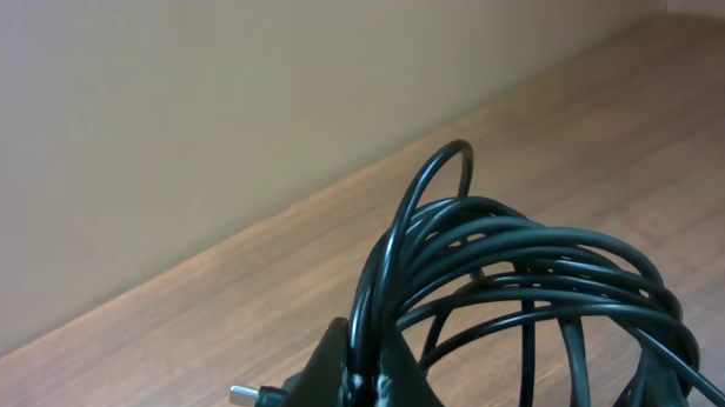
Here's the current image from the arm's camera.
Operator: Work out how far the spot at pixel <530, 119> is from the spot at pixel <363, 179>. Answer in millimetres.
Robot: 274 millimetres.
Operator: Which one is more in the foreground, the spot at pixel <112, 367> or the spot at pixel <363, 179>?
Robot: The spot at pixel <112, 367>.
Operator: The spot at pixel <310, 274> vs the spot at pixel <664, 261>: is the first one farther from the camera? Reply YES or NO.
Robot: YES.
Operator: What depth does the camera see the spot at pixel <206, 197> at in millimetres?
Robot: 538 millimetres.
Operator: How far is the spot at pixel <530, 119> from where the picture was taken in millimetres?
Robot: 583 millimetres.
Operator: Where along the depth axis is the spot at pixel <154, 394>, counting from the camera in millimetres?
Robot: 412 millimetres.
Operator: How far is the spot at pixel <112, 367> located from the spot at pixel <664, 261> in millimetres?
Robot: 615 millimetres.
